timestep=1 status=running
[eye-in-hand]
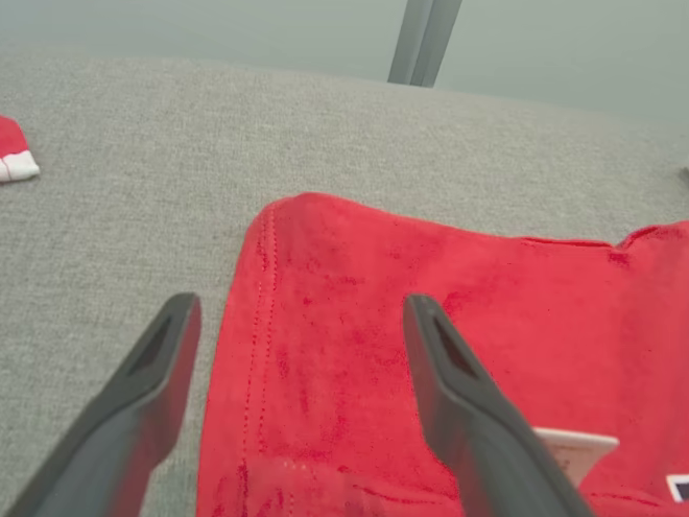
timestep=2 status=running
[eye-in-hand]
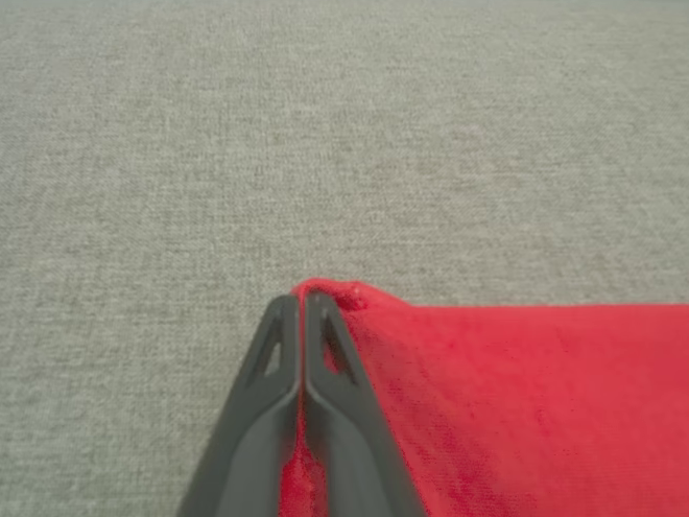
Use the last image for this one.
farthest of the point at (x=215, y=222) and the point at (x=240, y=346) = point at (x=215, y=222)
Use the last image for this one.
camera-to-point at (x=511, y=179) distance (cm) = 14.6
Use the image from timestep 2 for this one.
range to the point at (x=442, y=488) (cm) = 9.1
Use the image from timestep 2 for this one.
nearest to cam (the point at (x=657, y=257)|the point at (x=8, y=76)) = point at (x=657, y=257)
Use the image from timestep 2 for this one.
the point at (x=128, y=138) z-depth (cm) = 14.3
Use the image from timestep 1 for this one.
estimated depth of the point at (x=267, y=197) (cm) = 21.8
